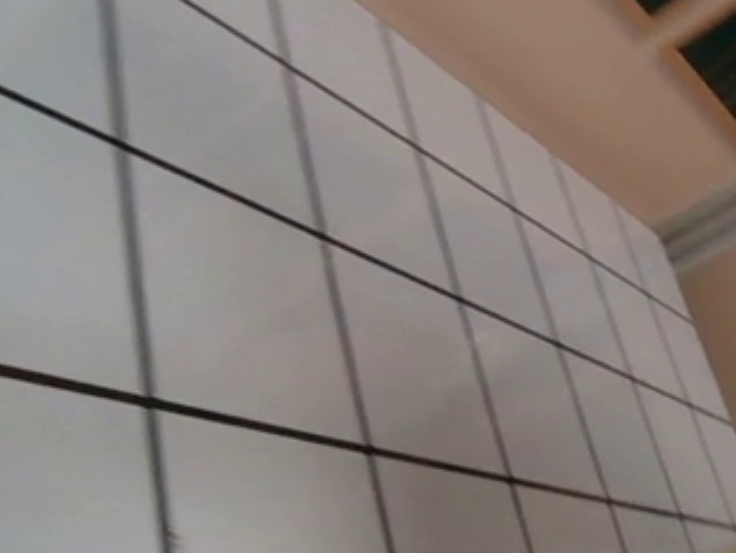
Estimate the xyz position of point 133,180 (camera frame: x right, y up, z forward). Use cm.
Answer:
(-8.0, 3.2, 32.9)

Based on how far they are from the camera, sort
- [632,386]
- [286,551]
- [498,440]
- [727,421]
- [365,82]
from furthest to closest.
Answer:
[727,421] → [632,386] → [365,82] → [498,440] → [286,551]

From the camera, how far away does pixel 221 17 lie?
432 mm

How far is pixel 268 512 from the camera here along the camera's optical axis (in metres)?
0.29

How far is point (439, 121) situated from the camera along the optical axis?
0.57 metres

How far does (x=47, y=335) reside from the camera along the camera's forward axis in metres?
0.27

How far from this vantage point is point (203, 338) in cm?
31.5

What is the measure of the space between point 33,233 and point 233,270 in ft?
0.26

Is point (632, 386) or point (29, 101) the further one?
point (632, 386)

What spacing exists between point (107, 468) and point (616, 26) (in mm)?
530

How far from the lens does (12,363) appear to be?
253 millimetres

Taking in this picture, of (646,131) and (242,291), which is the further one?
(646,131)

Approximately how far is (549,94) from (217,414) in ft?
1.57

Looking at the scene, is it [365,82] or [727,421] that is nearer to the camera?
[365,82]

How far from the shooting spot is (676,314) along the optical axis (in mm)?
767

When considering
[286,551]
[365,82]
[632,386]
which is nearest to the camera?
[286,551]

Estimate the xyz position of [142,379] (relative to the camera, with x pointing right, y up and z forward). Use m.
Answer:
(-0.068, -0.032, 0.285)

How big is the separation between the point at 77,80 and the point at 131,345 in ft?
0.34

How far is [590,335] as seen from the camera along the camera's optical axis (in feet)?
1.93

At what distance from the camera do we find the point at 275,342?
34.2cm

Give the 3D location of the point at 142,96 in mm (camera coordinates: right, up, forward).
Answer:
(-83, 66, 359)

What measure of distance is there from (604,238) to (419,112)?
0.777 ft

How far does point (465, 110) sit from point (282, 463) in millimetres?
359
